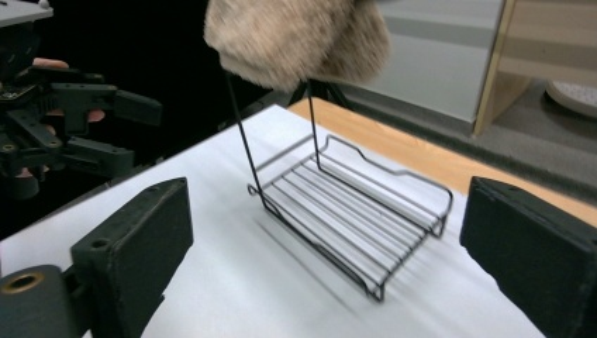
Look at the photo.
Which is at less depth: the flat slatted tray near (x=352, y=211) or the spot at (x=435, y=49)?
flat slatted tray near (x=352, y=211)
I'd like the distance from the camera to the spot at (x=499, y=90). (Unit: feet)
4.5
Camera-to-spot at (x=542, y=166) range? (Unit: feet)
4.0
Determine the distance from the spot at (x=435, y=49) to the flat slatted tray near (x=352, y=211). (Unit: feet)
4.1
